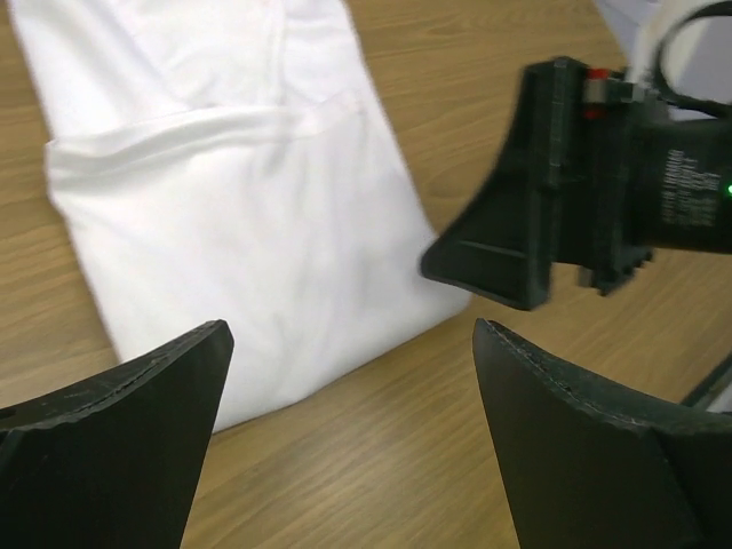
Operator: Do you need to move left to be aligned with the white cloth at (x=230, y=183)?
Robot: yes
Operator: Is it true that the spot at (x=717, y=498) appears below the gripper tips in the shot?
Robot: Yes.
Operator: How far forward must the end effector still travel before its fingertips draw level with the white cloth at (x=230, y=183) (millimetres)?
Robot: It's 145 mm.
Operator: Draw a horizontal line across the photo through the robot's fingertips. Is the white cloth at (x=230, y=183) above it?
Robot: Yes.
